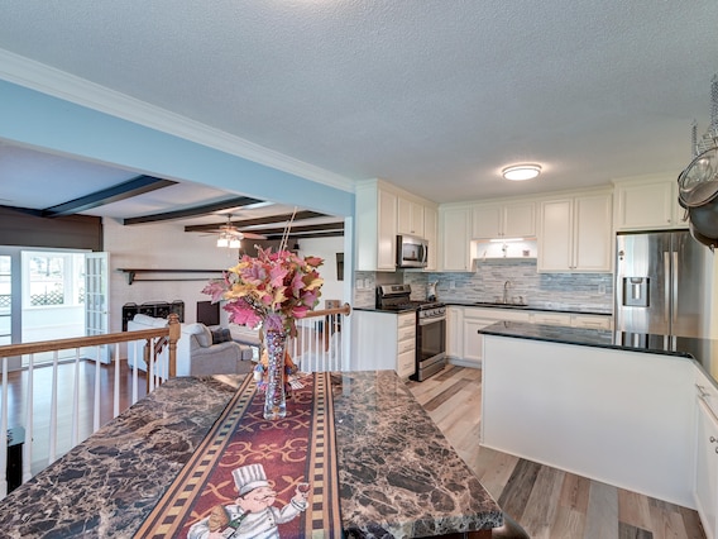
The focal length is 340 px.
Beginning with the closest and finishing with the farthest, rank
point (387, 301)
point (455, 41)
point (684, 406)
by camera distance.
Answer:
point (455, 41)
point (684, 406)
point (387, 301)

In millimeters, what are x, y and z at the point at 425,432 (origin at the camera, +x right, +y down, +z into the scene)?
(217, 527, 1103)

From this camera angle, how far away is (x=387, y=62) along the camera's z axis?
170cm

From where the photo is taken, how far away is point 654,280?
10.9ft

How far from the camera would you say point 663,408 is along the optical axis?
6.43 feet

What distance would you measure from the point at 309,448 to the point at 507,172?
3.11 metres

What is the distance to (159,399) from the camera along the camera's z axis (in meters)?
1.42

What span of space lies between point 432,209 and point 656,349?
137 inches

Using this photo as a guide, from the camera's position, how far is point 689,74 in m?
1.68

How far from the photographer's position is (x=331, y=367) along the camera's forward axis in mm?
4038

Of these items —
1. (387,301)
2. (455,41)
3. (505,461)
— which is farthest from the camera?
(387,301)

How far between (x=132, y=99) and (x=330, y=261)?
7127 millimetres

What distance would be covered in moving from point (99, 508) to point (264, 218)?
5707mm

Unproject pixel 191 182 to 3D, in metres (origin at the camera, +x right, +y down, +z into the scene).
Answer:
(-1.24, -0.65, 2.61)

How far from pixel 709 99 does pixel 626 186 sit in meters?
1.83

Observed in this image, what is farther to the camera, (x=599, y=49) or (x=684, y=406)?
(x=684, y=406)

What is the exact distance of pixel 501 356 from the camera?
2.53 meters

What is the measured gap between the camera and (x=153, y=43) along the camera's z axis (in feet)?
5.36

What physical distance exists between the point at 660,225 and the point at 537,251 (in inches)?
49.9

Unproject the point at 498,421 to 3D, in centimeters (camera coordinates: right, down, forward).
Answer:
(107, 116, 256)

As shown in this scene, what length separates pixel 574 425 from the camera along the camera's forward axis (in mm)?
2246

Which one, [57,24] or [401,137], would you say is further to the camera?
[401,137]

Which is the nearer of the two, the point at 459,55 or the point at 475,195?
the point at 459,55
